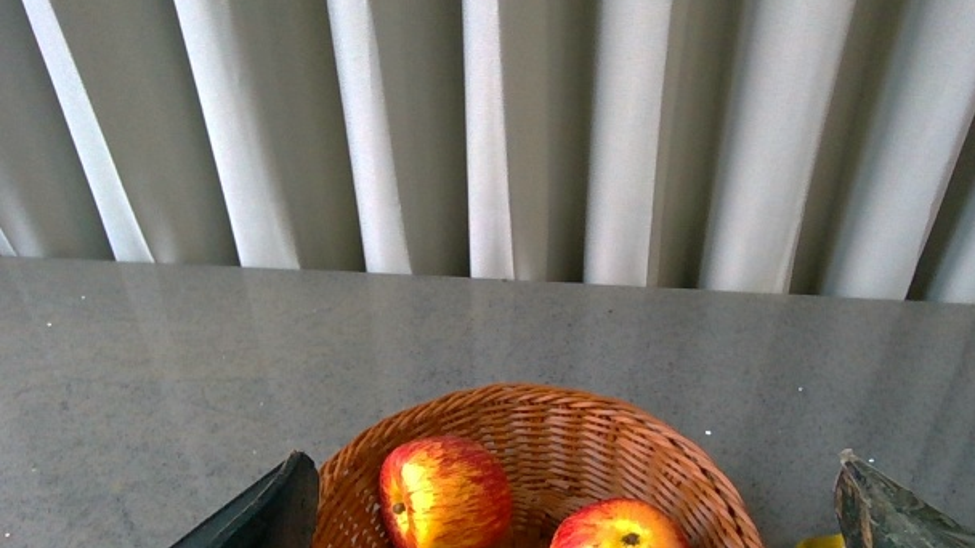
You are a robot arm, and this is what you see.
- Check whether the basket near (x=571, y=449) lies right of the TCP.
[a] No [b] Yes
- b
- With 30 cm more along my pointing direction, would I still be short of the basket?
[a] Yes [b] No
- b
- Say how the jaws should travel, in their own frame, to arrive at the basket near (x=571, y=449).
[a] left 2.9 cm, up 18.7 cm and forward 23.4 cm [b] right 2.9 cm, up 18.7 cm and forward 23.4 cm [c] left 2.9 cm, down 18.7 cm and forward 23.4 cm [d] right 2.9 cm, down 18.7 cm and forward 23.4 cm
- d
